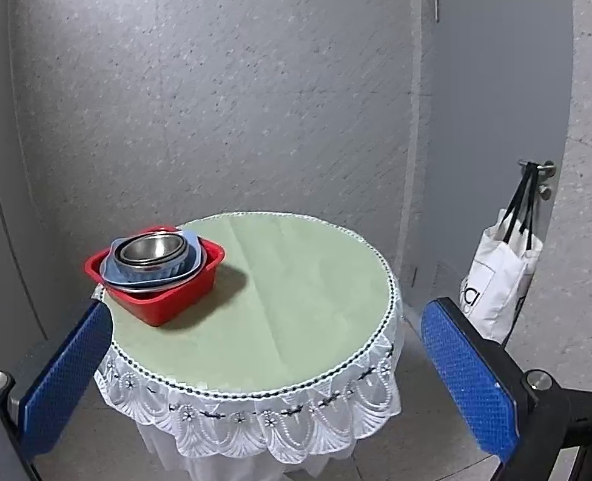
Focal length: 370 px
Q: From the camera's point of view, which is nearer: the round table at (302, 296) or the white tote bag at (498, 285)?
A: The round table.
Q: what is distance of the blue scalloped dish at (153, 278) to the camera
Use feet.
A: Roughly 2.2 ft.
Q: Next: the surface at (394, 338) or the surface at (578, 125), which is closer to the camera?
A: The surface at (394, 338).
